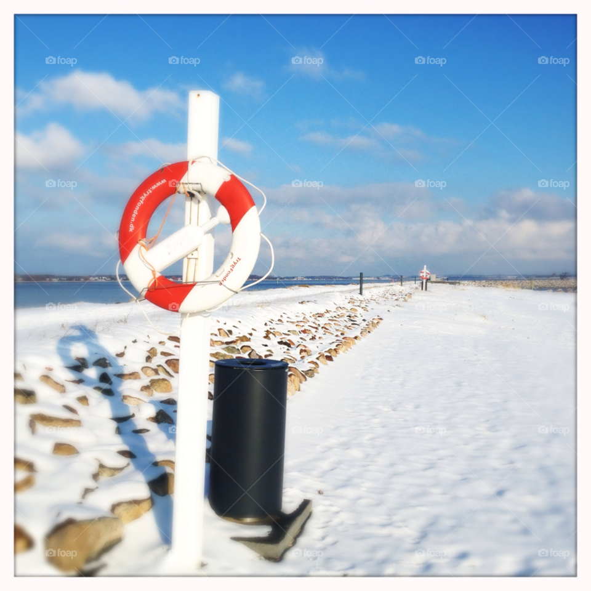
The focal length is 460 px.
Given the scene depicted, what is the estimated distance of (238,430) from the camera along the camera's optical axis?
2.45 m

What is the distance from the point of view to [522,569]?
2195 millimetres

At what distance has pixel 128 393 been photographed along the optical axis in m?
3.60

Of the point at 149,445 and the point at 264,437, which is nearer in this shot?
the point at 264,437

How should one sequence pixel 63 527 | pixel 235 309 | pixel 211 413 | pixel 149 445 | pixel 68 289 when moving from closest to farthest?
1. pixel 63 527
2. pixel 149 445
3. pixel 211 413
4. pixel 235 309
5. pixel 68 289

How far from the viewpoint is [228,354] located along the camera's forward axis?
5.22 meters

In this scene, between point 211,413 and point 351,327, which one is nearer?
point 211,413

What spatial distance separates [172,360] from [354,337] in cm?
437

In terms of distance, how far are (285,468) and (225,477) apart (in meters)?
0.74

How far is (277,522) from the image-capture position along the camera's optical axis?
8.03 feet

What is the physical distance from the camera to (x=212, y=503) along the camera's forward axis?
8.27 feet

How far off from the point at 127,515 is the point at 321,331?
6.25 meters

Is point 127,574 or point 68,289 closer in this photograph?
point 127,574

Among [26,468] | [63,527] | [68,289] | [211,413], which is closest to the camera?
[63,527]

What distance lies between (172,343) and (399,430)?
8.63 feet

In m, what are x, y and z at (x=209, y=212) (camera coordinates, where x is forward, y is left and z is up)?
(2.16, 0.40, 0.39)

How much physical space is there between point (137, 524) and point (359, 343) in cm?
597

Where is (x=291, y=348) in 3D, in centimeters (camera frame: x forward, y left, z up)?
(647, 6, -75)

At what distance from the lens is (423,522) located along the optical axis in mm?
2514

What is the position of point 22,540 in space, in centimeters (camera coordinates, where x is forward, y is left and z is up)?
(199, 118, -106)

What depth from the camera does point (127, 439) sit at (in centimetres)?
301

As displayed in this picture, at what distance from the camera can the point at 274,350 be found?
20.1ft

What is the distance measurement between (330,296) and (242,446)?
13.2 meters
